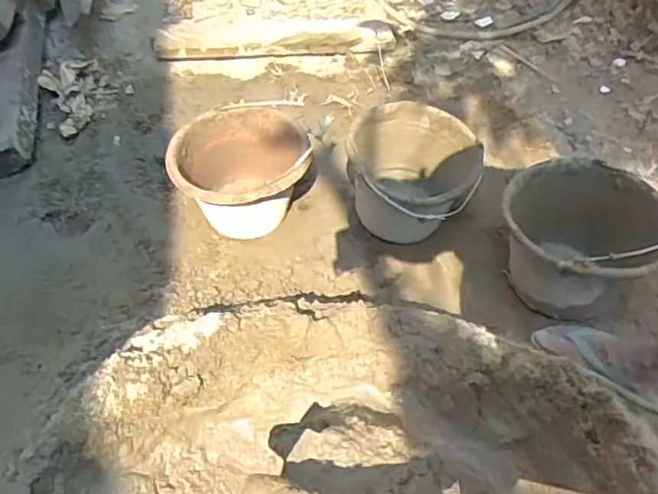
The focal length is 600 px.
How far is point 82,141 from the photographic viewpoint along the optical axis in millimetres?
1731

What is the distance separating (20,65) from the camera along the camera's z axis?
194.8 cm

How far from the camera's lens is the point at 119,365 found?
2.787 ft

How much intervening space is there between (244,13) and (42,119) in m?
0.875

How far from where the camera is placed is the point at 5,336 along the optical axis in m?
1.258

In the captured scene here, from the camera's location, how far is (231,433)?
91.7 centimetres

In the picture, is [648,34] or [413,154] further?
[648,34]

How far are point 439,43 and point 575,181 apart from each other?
0.995 meters

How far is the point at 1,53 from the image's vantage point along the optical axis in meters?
1.923

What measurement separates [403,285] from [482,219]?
27.8 cm

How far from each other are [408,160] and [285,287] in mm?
409

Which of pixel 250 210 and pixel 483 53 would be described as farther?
pixel 483 53

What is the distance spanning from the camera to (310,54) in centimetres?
195.9

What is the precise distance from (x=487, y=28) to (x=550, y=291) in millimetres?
1199

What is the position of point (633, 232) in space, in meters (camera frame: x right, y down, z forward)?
(0.631, -0.031, 1.250)

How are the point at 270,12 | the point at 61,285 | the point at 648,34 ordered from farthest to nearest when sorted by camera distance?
the point at 270,12
the point at 648,34
the point at 61,285

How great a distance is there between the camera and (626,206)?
1220mm

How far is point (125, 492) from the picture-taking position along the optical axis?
84.3 centimetres

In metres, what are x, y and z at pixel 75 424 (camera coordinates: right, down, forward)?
(-0.338, 0.237, 0.804)

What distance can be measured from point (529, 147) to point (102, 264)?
3.646ft

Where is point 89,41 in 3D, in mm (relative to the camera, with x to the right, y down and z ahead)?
(-879, -752, 2209)

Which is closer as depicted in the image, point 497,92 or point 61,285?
point 61,285

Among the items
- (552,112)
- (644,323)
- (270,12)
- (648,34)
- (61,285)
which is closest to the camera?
(644,323)
